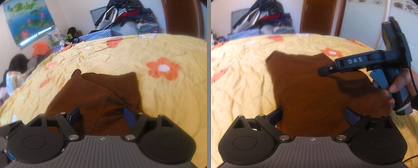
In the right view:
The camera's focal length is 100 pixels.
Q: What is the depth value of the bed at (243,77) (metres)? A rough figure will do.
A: 0.19 m
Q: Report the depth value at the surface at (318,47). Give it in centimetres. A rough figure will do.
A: 41 cm
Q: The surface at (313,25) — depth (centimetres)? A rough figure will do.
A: 214 cm
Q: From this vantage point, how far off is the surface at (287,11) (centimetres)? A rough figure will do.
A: 168 cm
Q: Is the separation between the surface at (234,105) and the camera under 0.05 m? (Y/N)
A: N
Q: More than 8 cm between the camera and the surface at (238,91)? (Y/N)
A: Y
